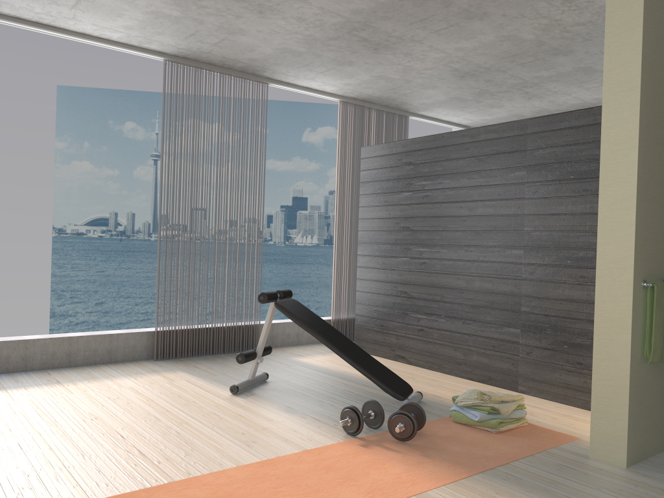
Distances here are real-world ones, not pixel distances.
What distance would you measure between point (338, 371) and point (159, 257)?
6.26ft

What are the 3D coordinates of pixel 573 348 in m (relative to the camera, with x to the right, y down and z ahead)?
(1.74, 0.72, 4.14)

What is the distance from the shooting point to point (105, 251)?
110 ft

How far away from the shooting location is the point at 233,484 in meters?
2.61

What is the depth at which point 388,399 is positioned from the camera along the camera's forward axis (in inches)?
164

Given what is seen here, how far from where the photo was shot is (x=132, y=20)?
439 cm

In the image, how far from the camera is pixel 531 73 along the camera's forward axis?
536 centimetres

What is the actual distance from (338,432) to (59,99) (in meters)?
35.1

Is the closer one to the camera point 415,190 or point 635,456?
point 635,456

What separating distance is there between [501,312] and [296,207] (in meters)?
30.9

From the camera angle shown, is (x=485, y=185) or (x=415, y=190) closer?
(x=485, y=185)

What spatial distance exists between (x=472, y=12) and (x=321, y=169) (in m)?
31.5

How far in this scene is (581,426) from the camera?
3.66m

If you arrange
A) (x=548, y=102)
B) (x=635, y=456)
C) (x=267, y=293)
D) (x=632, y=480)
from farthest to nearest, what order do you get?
(x=548, y=102)
(x=267, y=293)
(x=635, y=456)
(x=632, y=480)

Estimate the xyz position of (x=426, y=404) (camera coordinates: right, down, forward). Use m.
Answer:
(0.67, 1.10, 4.05)

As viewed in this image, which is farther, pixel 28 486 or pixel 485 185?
pixel 485 185

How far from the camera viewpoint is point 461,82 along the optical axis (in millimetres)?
5729

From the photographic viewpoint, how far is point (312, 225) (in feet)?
116

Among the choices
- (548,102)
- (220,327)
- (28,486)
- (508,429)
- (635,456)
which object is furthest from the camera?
(548,102)

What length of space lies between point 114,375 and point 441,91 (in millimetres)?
4202

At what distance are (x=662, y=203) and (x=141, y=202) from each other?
33.5m

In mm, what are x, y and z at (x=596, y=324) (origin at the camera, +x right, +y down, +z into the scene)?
(1436, 410, 3118)

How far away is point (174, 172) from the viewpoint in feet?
17.3
